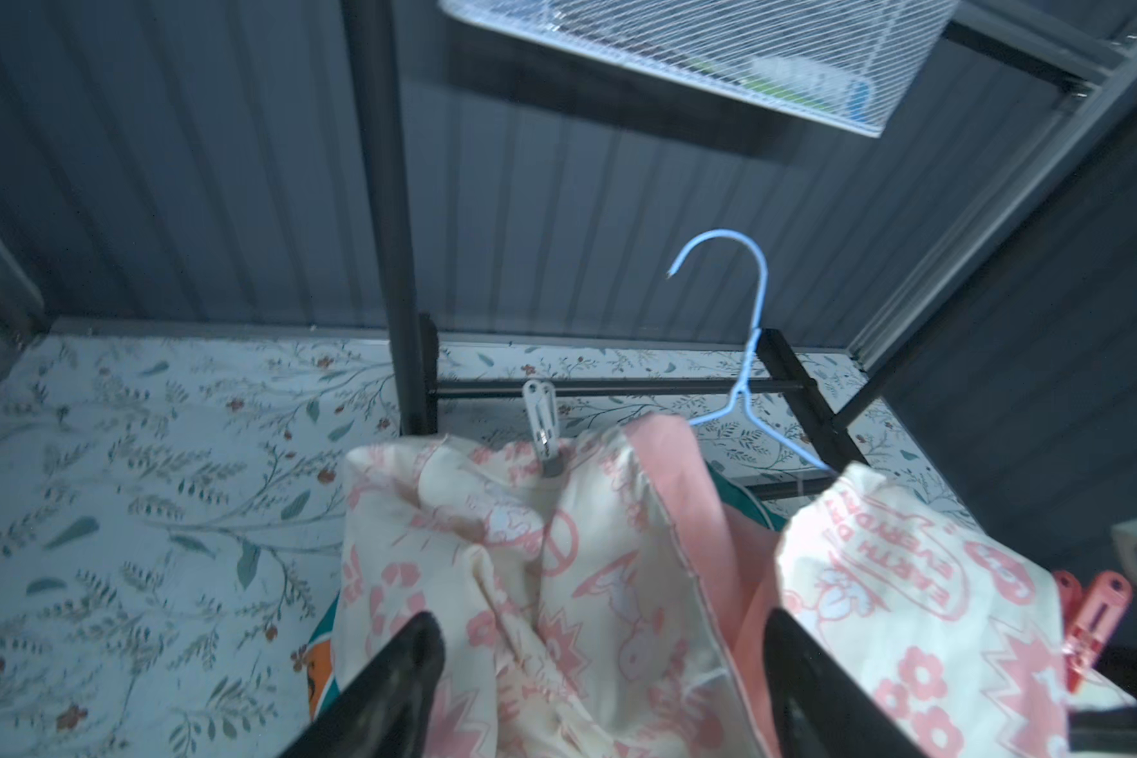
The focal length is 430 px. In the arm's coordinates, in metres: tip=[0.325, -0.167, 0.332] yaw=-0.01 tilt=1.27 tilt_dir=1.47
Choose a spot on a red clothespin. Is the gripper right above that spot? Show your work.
Red clothespin: at (1106, 599)
Spot straight below the gripper: (514, 741)
Error right in the picture ≈ 0.261 m
Error up in the picture ≈ 0.045 m
Picture right, in the arm's axes = (cos(yaw), sin(yaw)) = (cos(-0.01), sin(-0.01)) = (1.000, -0.010)
Picture up, in the arm's axes = (-sin(yaw), cos(yaw)) = (0.010, 1.000)
Move = error right * picture right + error up * picture up = 0.261 * (1.000, -0.010) + 0.045 * (0.010, 1.000) = (0.261, 0.042) m
Target = tip + move = (0.325, -0.167) + (0.261, 0.042) = (0.586, -0.125) m
Distance to move = sqrt(0.261^2 + 0.042^2) = 0.264 m
Lined up (within 0.02 m)? 0.264 >= 0.02, so no
